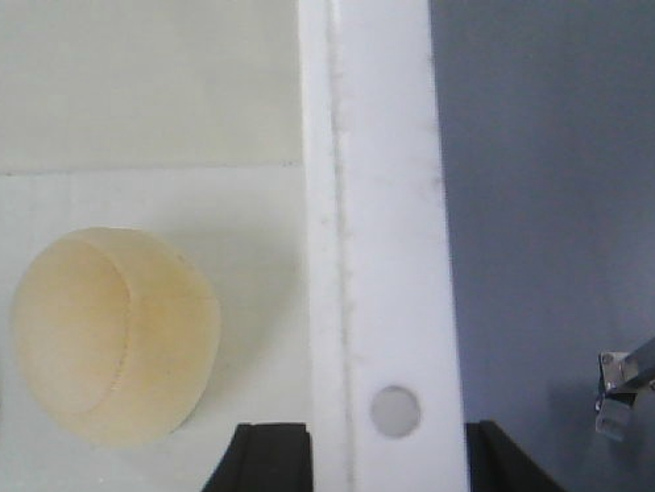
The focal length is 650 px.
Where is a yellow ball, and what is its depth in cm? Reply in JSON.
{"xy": [115, 334], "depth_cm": 25.4}
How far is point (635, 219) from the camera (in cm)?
123.6
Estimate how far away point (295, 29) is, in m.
0.229
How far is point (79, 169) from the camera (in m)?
0.325
